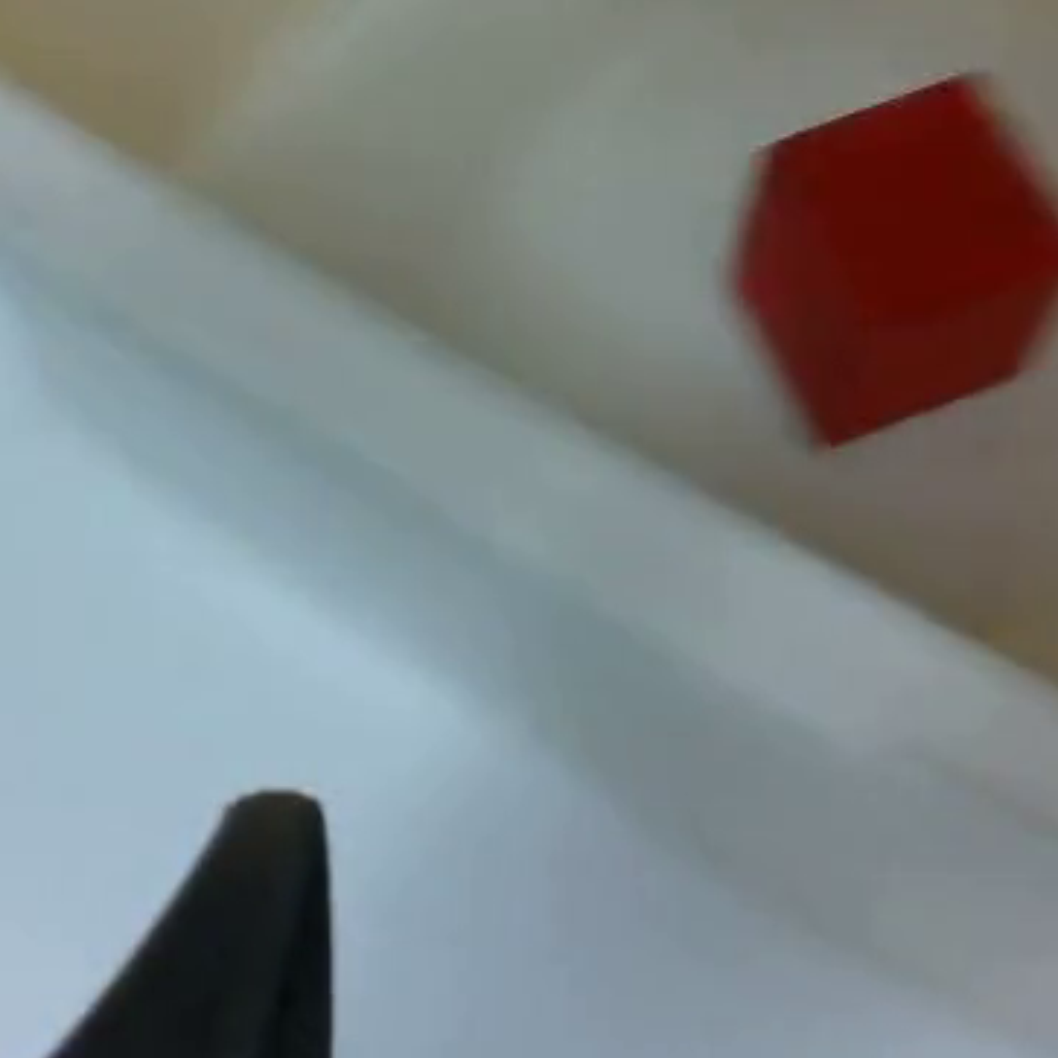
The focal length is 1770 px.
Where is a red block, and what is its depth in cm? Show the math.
Location: (907, 257)
Opposite edges: (759, 327), (1038, 188)
Apparent size = sqrt((1038 - 759)^2 + (327 - 188)^2) = 312 px
Physical size: about 7.0 cm
Depth = focal length * physical size / apparent size = 1770 * 7.0 / 312 = 39.7 cm
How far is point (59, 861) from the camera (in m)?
0.372
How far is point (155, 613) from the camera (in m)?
0.401
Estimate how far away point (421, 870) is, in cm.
36.8
